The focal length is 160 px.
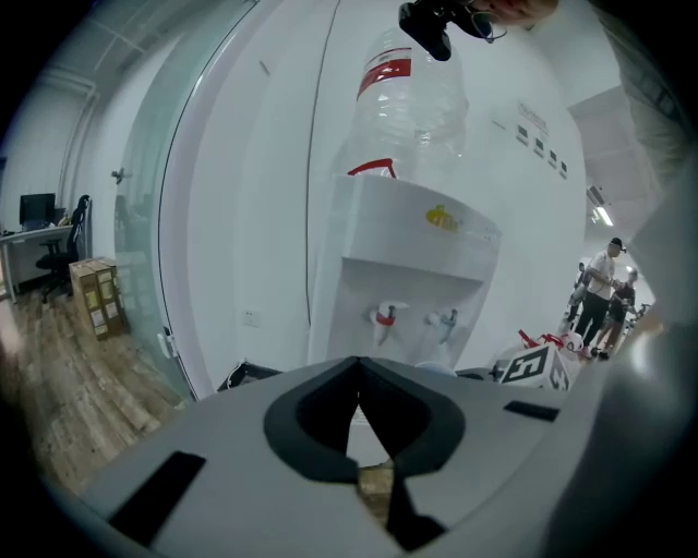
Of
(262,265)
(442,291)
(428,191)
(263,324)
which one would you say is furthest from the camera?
(263,324)

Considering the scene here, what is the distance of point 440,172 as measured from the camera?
48.3cm

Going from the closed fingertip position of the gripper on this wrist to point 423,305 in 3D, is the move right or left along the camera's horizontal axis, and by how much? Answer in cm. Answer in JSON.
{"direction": "right", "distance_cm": 11.3}

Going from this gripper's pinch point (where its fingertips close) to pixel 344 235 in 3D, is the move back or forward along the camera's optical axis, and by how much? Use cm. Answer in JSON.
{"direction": "forward", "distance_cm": 7.5}

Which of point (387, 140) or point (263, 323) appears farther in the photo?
point (263, 323)

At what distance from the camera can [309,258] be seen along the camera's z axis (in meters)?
0.565

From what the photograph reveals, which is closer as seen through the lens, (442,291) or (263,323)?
(442,291)

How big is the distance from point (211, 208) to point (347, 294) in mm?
535

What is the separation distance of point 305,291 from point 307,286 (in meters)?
0.022

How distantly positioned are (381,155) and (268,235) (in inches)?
18.93

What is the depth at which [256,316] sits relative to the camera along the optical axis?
2.060ft

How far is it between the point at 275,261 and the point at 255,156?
404mm

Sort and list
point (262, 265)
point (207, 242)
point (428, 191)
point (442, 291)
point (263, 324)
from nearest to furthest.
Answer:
point (428, 191)
point (442, 291)
point (207, 242)
point (262, 265)
point (263, 324)

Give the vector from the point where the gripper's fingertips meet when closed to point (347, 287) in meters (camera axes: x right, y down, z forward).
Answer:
(-0.012, -0.041, 0.104)

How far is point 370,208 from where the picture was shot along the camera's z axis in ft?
0.578

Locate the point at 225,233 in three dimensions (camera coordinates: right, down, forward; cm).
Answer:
(-45.0, -15.9, 49.7)

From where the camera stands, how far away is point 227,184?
1.448 ft

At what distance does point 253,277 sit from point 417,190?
623 mm

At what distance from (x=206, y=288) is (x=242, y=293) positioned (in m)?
0.159

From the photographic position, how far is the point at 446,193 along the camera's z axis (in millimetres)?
502

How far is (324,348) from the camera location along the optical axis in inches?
8.73

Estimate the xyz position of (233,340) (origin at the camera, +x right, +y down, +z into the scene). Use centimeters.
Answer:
(-53.1, 28.6, 63.3)

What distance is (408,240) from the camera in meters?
0.192

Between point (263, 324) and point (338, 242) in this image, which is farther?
point (263, 324)

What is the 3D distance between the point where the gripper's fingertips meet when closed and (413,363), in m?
0.248

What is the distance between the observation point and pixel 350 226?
7.13 inches

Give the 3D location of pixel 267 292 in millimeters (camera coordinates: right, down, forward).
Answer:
(-322, 57, 600)
